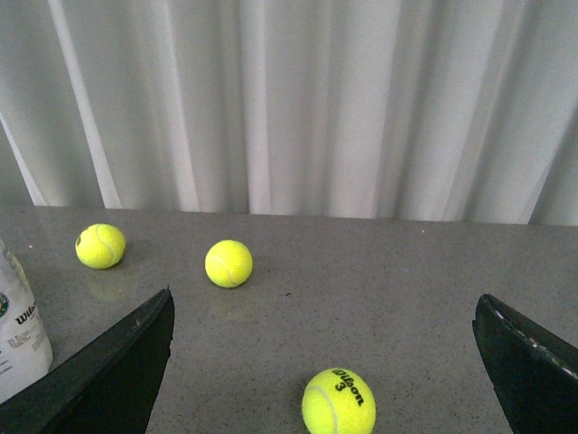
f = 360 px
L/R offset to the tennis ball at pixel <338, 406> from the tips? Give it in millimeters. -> Right by 34mm
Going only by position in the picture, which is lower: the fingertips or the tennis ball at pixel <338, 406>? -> The tennis ball at pixel <338, 406>
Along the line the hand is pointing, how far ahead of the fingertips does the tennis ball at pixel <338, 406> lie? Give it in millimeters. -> About 111mm
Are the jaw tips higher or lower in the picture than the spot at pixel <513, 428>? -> Higher
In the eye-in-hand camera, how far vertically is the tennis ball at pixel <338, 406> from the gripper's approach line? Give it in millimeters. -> Down by 221mm
